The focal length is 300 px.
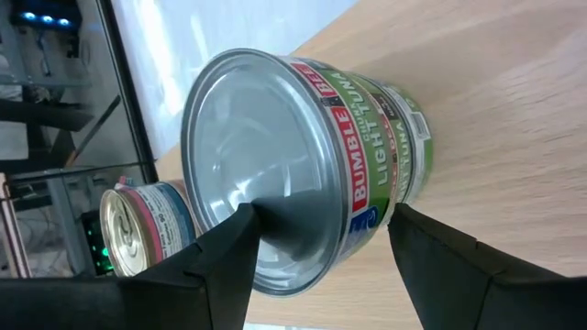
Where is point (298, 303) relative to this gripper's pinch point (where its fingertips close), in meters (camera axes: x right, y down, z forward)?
(-0.008, 0.100, 0.149)

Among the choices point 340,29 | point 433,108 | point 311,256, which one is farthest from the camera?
point 340,29

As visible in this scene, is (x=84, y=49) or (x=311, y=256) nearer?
(x=311, y=256)

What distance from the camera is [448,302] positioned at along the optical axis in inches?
2.79

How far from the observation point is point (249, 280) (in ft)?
0.296

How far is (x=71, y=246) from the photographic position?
7.496 ft

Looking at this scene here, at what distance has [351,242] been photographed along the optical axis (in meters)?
0.101

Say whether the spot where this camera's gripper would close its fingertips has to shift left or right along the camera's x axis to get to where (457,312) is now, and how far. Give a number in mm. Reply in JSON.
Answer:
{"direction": "right", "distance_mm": 27}

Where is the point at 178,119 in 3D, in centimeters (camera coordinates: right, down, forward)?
(-15.8, -6.5, 39.7)

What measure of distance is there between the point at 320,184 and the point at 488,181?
10.7 cm

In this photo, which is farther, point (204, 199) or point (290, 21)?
point (290, 21)

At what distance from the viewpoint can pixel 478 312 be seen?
6.1cm

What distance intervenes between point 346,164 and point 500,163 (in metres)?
0.101

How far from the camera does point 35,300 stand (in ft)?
0.118

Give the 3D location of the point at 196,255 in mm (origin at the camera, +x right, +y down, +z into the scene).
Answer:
(-23, 20, 67)

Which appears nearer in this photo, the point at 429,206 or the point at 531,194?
the point at 531,194

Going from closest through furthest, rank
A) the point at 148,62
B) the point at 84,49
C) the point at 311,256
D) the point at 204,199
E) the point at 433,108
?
the point at 311,256
the point at 204,199
the point at 433,108
the point at 148,62
the point at 84,49

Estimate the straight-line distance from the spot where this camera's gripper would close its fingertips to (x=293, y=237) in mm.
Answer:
14

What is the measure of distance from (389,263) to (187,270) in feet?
0.544

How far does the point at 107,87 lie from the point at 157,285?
10.595 feet

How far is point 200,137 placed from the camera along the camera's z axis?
0.404 ft

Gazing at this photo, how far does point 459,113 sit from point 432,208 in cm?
5.5

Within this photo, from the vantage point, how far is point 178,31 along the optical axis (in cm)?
36.2

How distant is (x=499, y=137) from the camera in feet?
0.469

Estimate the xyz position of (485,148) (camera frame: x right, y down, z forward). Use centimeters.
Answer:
(9.5, -0.9, 14.8)

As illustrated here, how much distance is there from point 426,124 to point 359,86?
0.059m

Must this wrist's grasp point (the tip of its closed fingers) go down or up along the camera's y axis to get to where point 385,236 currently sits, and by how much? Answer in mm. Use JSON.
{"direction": "down", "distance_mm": 26}
